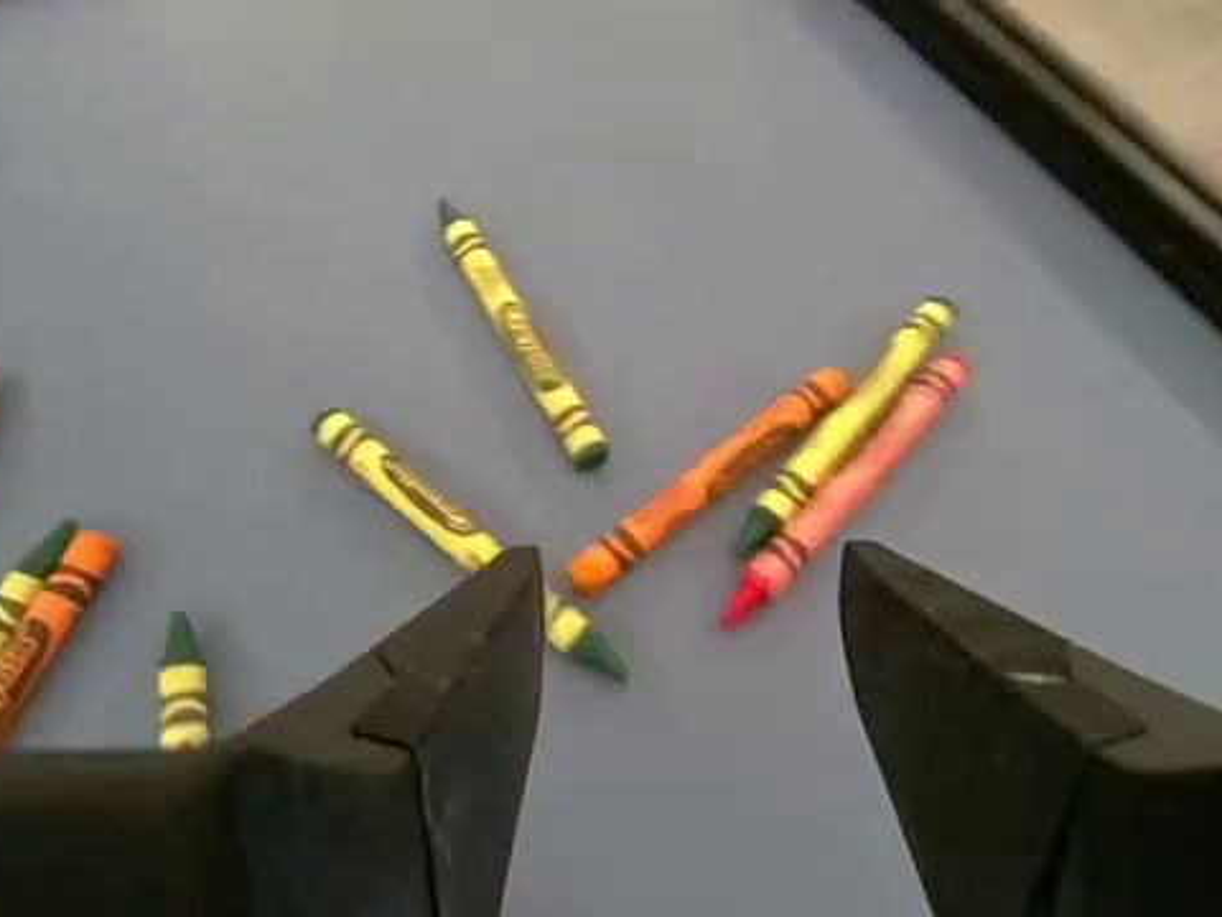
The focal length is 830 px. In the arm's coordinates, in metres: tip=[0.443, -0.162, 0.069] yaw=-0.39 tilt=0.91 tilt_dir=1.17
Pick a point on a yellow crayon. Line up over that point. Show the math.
Yellow crayon: at (849, 426)
Going straight down, the gripper lands at: (657, 728)
Gap right in the picture ≈ 0.045 m
Gap up in the picture ≈ 0.068 m
Picture right, in the arm's axes = (cos(yaw), sin(yaw)) = (cos(-0.39), sin(-0.39)) = (0.925, -0.380)
Picture up, in the arm's axes = (-sin(yaw), cos(yaw)) = (0.380, 0.925)
Move = gap right × picture right + gap up × picture up = 0.045 × (0.925, -0.380) + 0.068 × (0.380, 0.925) = (0.067, 0.046) m
New position = tip + move = (0.443, -0.162) + (0.067, 0.046) = (0.510, -0.116) m
Length of the move = √(0.067² + 0.046²) = 0.081 m
Already lined up (within 0.02 m)? 0.081 ≥ 0.02, so no
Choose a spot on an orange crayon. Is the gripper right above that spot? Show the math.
Orange crayon: at (706, 480)
Going straight down, the gripper lands at: (657, 728)
Gap right in the picture ≈ 0.012 m
Gap up in the picture ≈ 0.053 m
Picture right, in the arm's axes = (cos(yaw), sin(yaw)) = (cos(-0.39), sin(-0.39)) = (0.925, -0.380)
Picture up, in the arm's axes = (-sin(yaw), cos(yaw)) = (0.380, 0.925)
Move = gap right × picture right + gap up × picture up = 0.012 × (0.925, -0.380) + 0.053 × (0.380, 0.925) = (0.031, 0.044) m
New position = tip + move = (0.443, -0.162) + (0.031, 0.044) = (0.474, -0.118) m
Length of the move = √(0.031² + 0.044²) = 0.054 m
Lined up (within 0.02 m)? 0.054 ≥ 0.02, so no
